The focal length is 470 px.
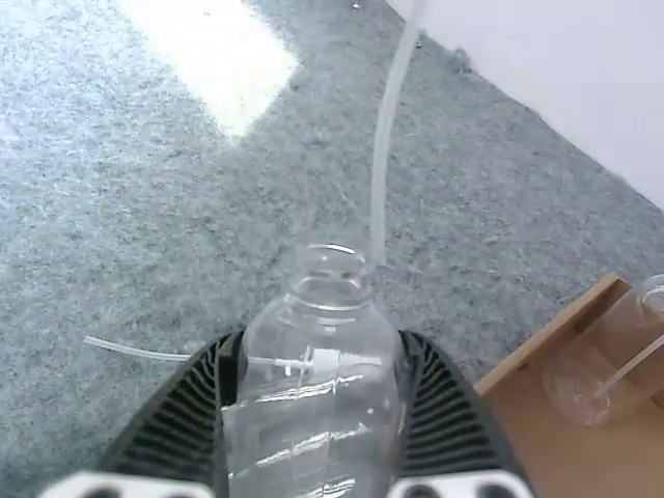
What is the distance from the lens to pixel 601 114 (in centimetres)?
45.4

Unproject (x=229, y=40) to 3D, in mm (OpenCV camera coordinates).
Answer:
(-99, -186, 419)

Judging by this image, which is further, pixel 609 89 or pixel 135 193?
pixel 609 89

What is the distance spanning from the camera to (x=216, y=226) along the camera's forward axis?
301mm

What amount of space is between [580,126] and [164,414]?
491mm

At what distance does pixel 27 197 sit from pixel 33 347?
4.11 inches

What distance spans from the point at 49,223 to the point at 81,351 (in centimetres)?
9.2

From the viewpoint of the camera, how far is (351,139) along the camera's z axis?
0.374 metres

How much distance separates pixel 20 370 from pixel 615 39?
0.511 meters

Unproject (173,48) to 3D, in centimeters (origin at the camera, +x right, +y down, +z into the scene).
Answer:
(-14.2, -17.2, 40.1)

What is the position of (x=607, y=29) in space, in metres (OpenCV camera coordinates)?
(0.240, -0.198, 0.422)

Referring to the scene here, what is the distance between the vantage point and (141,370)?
0.240 m

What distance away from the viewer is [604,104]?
448mm

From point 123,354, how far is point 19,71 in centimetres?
26.0

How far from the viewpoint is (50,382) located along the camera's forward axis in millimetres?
229

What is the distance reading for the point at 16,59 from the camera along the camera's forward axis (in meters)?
0.365

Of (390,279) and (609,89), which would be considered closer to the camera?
(390,279)

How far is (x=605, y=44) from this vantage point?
16.82 inches

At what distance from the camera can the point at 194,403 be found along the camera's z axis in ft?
0.316

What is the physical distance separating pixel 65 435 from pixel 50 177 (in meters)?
0.168
